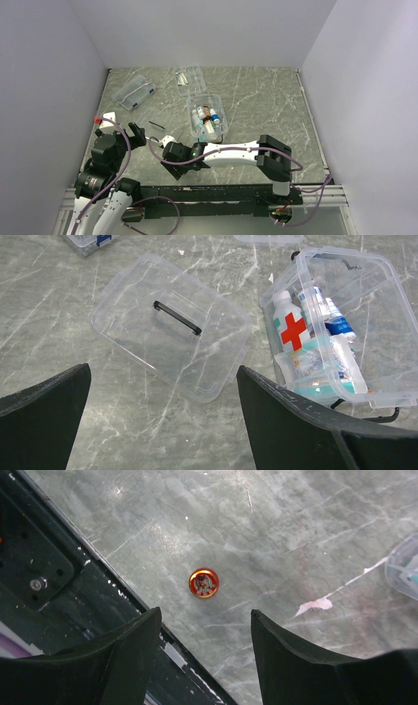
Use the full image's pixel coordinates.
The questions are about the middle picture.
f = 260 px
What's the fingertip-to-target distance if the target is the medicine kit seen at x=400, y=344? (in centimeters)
Something like 40.3 cm.

